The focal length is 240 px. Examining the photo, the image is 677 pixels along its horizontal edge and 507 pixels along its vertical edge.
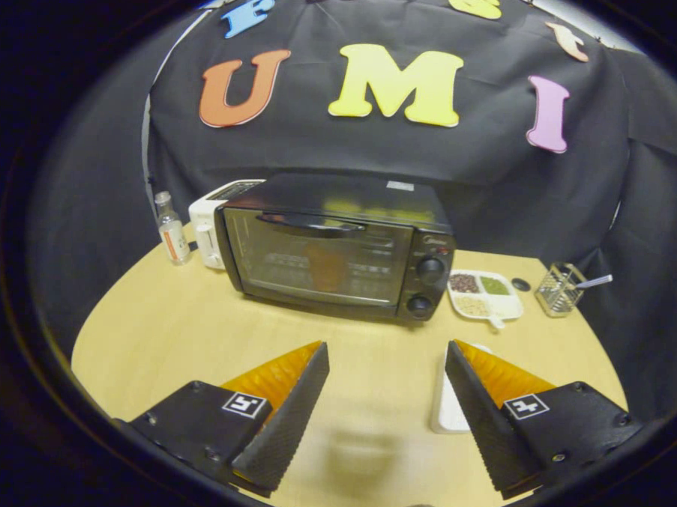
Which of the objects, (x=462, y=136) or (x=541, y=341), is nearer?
(x=541, y=341)

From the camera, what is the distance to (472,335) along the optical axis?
343 millimetres

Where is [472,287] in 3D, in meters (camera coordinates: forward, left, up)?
(0.436, -0.271, -0.082)

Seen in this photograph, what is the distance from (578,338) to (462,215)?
1.665 feet

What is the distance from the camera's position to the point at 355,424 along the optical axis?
222mm

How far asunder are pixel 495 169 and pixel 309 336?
66.9 centimetres

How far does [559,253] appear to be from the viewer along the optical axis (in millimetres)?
598

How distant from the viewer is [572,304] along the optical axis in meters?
0.312

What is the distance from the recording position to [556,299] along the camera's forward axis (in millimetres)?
334

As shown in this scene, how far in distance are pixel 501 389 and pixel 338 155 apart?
660mm

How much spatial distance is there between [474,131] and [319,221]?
0.549m

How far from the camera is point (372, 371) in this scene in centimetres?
30.1

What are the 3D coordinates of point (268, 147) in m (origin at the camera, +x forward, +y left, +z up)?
(0.620, 0.220, 0.344)

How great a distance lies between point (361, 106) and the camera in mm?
536

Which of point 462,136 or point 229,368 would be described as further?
point 462,136

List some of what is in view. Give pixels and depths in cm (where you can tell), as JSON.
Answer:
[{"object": "small clear bottle", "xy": [172, 232]}, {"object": "small dark disc", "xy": [520, 284], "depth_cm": 44.7}, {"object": "handle", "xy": [313, 223], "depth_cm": 29.2}, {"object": "wire basket", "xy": [559, 290]}, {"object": "white toaster", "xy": [208, 226], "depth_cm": 43.2}, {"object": "black toaster oven", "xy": [336, 245], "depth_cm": 31.3}]

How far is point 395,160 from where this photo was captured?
0.590 meters

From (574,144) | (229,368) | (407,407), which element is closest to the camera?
(407,407)
